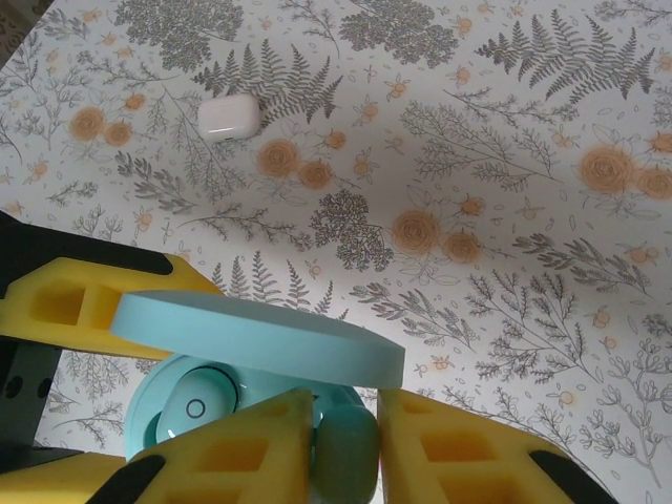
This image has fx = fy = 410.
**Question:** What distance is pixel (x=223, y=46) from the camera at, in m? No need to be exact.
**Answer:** 0.43 meters

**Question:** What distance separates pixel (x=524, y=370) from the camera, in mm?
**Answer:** 318 millimeters

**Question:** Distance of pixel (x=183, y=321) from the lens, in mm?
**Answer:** 67 millimeters

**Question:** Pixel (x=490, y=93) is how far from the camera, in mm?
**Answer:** 382 millimeters

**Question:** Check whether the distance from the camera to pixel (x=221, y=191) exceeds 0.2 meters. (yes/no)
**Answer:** yes

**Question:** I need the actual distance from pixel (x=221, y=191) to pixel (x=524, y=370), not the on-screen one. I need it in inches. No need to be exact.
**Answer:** 12 inches

